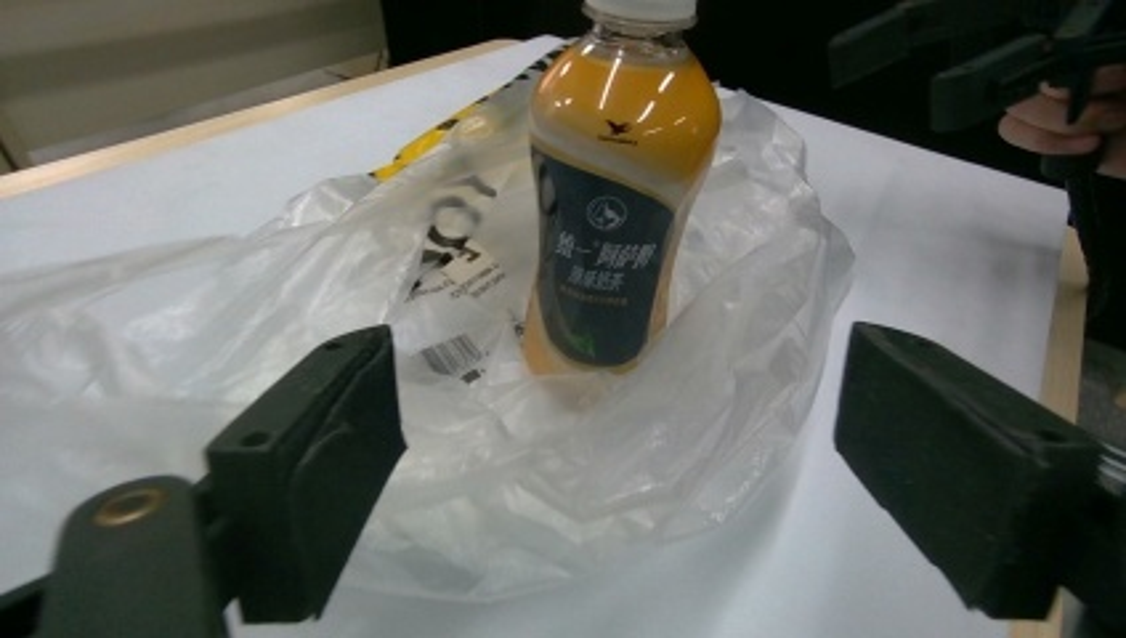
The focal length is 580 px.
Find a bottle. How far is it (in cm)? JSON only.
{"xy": [622, 123], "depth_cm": 16.5}
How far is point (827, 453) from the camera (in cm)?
24.0
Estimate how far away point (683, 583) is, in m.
0.20
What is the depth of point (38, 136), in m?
1.22
